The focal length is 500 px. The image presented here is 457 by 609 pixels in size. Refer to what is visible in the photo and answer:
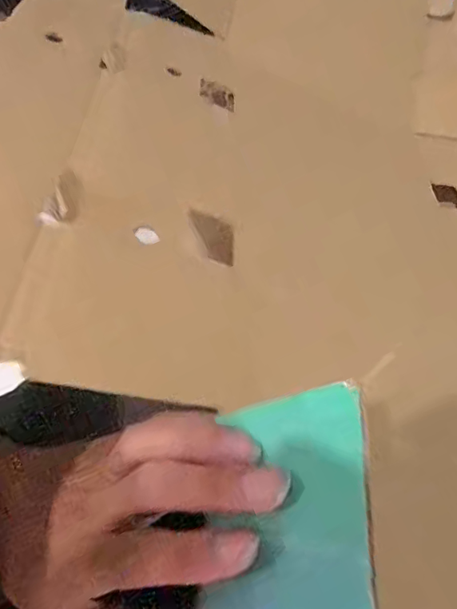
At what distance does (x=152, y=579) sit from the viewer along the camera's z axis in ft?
0.642

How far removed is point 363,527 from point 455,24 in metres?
0.653

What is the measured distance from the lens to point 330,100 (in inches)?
22.53

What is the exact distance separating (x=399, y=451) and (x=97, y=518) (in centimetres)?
15.2

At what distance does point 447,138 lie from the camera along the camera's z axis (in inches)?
21.53

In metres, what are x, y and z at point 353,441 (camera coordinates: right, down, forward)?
(0.043, 0.046, 0.170)

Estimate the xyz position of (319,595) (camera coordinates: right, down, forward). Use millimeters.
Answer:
(29, 91, 162)

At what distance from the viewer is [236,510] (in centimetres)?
18.4

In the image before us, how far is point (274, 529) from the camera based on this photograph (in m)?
0.181

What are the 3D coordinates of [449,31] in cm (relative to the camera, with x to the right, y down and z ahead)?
(27.7, -34.2, 59.1)

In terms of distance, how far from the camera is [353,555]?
0.513 ft

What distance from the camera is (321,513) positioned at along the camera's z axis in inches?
6.73

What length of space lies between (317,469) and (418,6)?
0.625 metres

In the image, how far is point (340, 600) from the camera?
15.7cm

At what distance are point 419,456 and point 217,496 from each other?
0.130 metres

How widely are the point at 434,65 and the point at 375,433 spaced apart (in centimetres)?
50.7

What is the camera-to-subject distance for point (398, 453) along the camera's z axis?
0.261 meters
